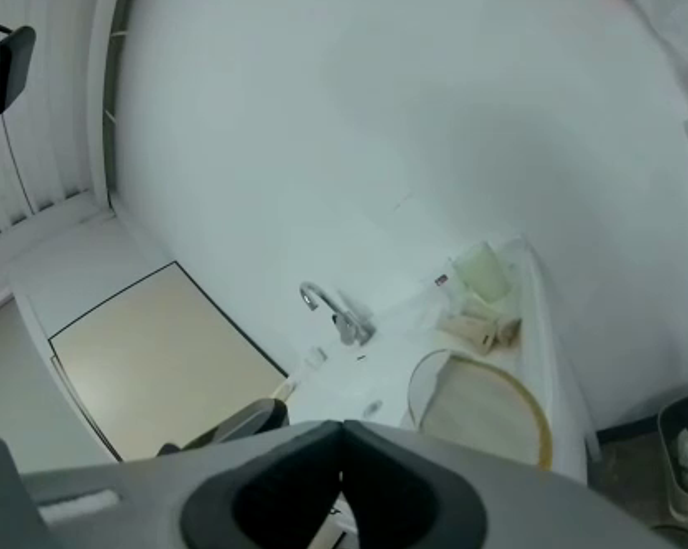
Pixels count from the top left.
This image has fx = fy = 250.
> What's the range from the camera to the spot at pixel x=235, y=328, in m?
1.339 m
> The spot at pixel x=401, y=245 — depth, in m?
0.592 m
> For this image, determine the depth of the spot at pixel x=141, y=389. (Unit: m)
0.958 m
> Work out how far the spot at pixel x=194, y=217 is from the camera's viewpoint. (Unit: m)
1.045 m
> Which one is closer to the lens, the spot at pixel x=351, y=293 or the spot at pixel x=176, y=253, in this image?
The spot at pixel x=351, y=293
